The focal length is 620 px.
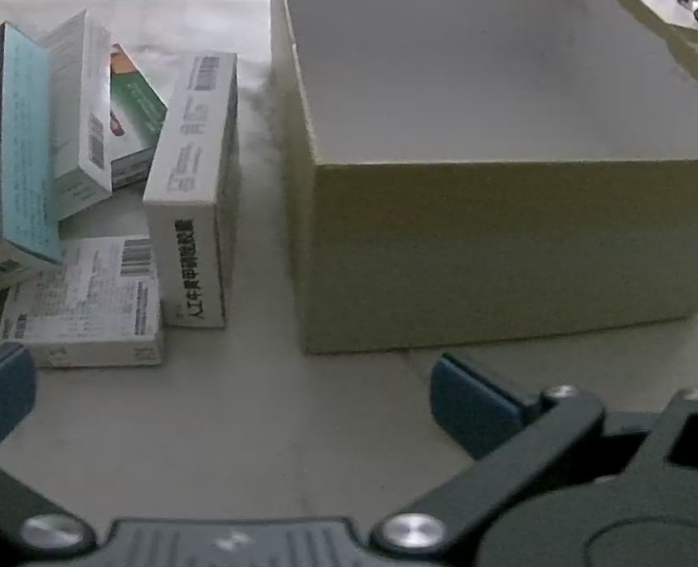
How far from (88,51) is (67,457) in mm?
233

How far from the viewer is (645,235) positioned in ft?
0.840

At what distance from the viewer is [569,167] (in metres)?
0.218

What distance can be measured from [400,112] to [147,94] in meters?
0.176

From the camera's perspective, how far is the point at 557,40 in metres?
0.459

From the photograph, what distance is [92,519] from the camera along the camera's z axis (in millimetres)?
225

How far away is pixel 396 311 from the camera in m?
0.270

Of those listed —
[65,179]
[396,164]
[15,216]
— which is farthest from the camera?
[65,179]

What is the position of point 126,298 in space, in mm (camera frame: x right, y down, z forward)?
(-102, 8, 273)

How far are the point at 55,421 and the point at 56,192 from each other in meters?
0.117

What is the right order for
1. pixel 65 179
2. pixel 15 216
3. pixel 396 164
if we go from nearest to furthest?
1. pixel 396 164
2. pixel 15 216
3. pixel 65 179

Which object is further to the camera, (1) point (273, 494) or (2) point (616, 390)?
(2) point (616, 390)

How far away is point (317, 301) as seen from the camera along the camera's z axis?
25.9 centimetres

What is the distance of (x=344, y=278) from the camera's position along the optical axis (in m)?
0.249

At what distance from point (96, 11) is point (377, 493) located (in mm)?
499

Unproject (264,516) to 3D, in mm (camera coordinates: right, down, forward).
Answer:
(-31, 95, 238)

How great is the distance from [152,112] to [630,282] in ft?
0.980

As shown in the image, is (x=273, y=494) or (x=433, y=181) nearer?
(x=433, y=181)

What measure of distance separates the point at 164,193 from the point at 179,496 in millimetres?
125

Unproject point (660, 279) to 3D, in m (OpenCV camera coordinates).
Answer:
(0.159, 0.002, 0.286)

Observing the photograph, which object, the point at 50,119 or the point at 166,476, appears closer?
the point at 166,476

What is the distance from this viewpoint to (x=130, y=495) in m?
0.235

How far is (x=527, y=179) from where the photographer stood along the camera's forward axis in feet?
0.721
